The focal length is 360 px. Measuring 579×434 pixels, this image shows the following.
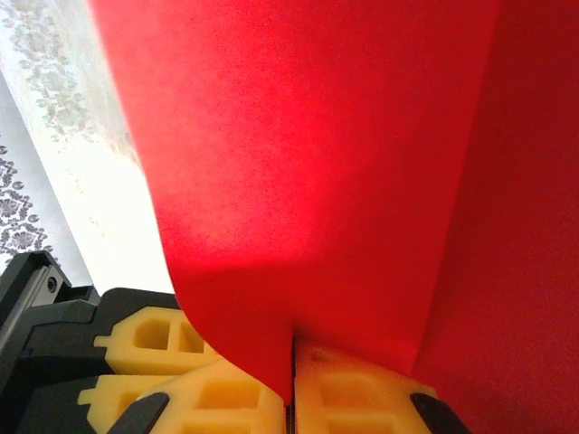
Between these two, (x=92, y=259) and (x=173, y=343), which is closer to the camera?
(x=173, y=343)

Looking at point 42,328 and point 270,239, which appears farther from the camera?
point 42,328

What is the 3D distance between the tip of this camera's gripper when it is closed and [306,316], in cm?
1.8

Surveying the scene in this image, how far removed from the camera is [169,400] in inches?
2.43

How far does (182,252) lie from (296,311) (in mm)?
29

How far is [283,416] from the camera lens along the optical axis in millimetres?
60

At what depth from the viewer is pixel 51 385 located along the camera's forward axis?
0.336 feet

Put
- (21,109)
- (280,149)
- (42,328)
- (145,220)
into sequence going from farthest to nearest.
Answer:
(21,109) → (145,220) → (42,328) → (280,149)

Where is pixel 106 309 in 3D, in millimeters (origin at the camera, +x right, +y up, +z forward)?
(-57, -27, 109)

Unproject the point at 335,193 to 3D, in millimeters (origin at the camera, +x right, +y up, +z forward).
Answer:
(9, 5, 70)

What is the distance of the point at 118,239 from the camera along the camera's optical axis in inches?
11.60

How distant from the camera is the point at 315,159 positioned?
0.07 meters

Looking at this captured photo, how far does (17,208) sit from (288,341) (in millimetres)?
674

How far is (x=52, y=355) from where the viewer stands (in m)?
0.10

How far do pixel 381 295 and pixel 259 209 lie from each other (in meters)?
0.03

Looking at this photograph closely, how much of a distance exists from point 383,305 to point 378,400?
0.02m

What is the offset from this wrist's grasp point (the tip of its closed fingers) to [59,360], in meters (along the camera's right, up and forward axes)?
(-0.064, -0.003, 0.003)

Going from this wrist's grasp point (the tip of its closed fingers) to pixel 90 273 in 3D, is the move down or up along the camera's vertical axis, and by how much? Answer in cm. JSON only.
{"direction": "down", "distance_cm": 5.9}

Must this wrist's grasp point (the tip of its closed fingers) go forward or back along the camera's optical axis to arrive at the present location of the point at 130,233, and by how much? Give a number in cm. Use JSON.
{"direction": "forward", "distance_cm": 15.7}

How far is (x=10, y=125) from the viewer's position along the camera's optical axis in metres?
0.56

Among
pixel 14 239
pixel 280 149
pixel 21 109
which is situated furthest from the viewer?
pixel 14 239

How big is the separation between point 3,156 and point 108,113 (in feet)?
1.71

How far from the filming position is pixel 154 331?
0.368 feet

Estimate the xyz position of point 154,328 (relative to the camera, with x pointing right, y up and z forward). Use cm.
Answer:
(-4.3, -3.4, 11.2)

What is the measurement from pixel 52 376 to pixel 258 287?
0.07 m

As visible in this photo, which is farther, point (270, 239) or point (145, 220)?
point (145, 220)

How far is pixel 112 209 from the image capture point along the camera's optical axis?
0.879 ft
